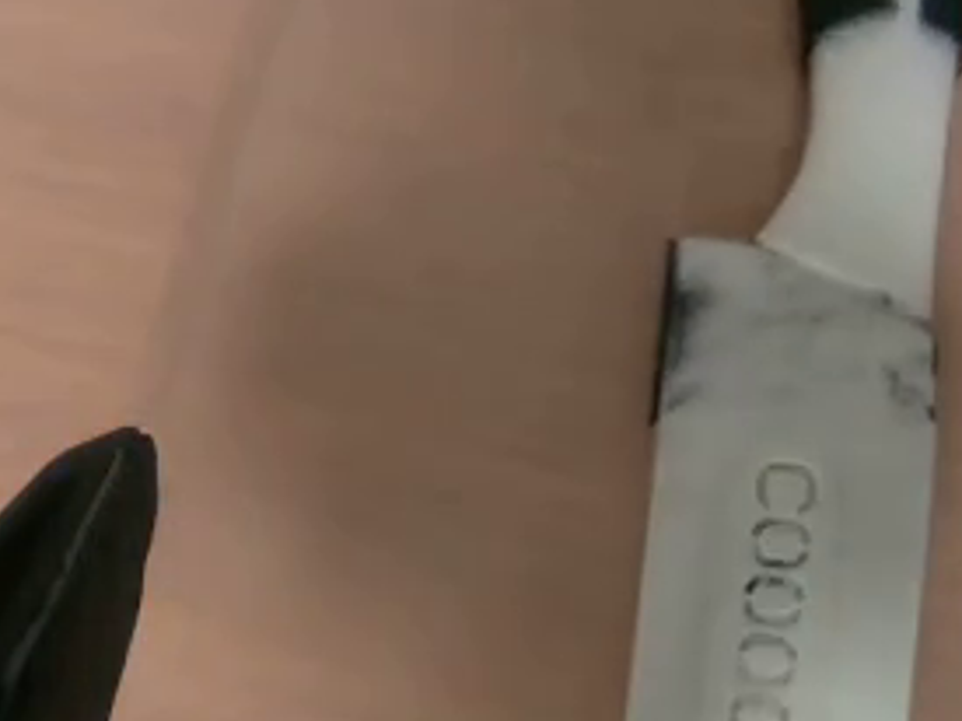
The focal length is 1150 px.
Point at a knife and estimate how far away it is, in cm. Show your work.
Position in the image: (771, 691)
Edge pixels: (655, 470), (930, 496)
Size in pixels = sqrt((930 - 655)^2 + (496 - 470)^2) = 276 px
Real size ≈ 4.8 cm
Depth = focal length * real size / size in pixels = 1150 * 4.8 / 276 = 20.0 cm
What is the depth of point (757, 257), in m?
0.199
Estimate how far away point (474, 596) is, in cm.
20.0
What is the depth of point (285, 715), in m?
0.196
